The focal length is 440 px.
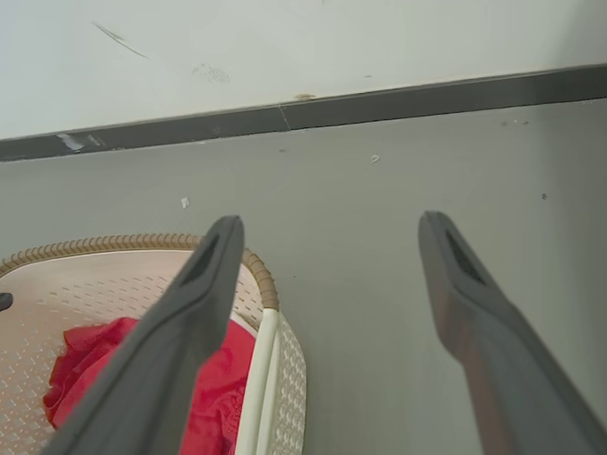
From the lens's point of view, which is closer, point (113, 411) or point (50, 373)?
point (113, 411)

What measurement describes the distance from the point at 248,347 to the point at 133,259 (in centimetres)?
12.1

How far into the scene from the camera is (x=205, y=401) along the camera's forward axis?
1.228 feet

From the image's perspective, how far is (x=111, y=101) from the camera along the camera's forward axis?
0.591 meters

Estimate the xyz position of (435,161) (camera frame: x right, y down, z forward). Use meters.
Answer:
(0.147, -0.074, 0.492)

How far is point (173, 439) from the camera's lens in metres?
0.072

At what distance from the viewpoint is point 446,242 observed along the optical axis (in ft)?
0.312

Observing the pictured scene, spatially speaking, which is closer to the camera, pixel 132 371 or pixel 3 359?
pixel 132 371

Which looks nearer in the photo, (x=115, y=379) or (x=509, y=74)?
(x=115, y=379)

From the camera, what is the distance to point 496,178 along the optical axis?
0.459 m

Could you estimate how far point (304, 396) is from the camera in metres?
0.370

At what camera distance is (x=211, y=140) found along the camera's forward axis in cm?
62.0

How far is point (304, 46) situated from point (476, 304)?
44.5cm

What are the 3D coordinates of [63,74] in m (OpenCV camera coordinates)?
(-0.310, -0.198, 0.562)

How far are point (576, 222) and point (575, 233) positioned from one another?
0.012 meters

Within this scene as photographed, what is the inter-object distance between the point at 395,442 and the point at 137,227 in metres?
0.397

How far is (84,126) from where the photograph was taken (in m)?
0.648

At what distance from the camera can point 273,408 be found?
0.241 meters

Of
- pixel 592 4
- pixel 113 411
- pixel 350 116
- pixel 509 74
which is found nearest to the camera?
pixel 113 411

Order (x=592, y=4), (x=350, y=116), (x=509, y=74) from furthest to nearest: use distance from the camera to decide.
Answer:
(x=350, y=116)
(x=509, y=74)
(x=592, y=4)

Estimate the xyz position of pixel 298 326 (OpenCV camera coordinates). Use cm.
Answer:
(-0.5, 9.6, 43.6)

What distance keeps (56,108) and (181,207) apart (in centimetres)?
24.8

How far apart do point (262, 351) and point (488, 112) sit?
404 millimetres
